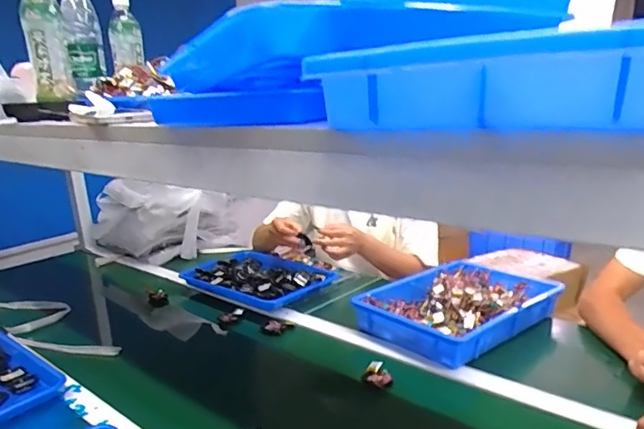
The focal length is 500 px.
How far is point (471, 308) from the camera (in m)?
0.960
